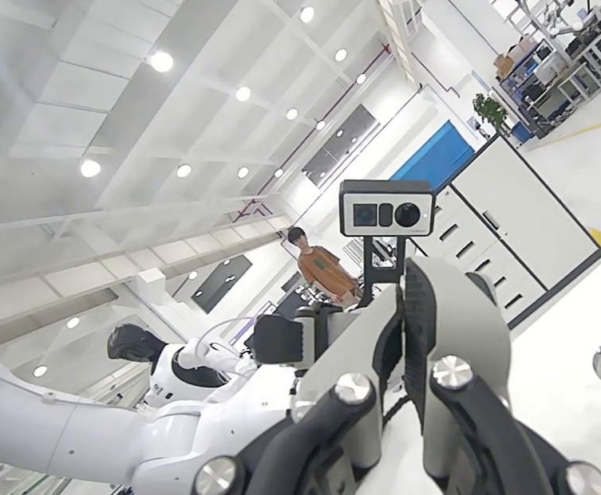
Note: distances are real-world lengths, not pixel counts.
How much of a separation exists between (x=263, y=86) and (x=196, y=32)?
143.7cm

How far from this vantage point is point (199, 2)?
4740mm

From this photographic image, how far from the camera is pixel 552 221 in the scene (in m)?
1.902

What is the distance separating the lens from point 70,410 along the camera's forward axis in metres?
0.517

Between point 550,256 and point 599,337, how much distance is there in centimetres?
193.2

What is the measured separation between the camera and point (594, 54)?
483.6 cm

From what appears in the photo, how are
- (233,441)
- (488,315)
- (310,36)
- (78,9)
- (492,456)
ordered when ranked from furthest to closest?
(310,36)
(78,9)
(233,441)
(488,315)
(492,456)

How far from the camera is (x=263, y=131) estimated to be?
6764 millimetres

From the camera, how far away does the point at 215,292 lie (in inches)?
282.59

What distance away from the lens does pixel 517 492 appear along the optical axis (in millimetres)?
58

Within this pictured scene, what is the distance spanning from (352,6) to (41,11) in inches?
165.56

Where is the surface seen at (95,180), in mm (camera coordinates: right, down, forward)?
(-2523, -836, 5427)

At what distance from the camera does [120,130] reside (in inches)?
206.55

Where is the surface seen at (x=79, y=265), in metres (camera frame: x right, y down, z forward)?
(-3.030, 0.261, 5.959)

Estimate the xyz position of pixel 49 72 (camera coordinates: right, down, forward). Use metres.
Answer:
(-2.218, -1.569, 3.942)

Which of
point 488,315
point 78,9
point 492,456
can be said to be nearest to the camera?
point 492,456

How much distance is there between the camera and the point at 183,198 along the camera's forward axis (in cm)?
675.3

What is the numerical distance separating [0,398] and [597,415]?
2.137ft

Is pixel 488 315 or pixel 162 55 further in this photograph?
pixel 162 55

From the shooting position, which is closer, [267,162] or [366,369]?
[366,369]

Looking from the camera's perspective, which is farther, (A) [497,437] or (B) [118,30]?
(B) [118,30]

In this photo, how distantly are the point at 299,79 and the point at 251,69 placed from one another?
35.89 inches

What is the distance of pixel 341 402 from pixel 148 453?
20.03 inches
